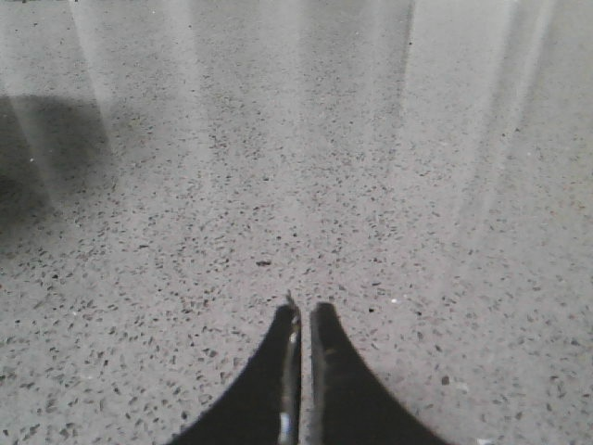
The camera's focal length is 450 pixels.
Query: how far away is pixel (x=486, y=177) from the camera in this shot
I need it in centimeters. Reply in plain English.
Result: Approximately 24.4 cm.
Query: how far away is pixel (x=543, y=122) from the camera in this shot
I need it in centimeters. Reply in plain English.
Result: Approximately 29.6 cm.
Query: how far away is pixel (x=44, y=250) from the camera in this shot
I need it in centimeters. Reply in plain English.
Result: Approximately 19.7 cm.
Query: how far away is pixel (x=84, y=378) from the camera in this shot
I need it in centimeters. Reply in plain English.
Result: Approximately 14.7 cm.
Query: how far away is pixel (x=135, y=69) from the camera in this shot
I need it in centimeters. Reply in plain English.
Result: Approximately 37.5 cm.
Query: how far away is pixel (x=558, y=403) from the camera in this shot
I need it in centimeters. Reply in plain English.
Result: Approximately 14.0 cm.
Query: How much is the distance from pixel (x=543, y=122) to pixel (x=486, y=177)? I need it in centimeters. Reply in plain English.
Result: ~8.7 cm
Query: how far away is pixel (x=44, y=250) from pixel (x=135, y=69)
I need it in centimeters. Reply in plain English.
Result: Roughly 22.4 cm.
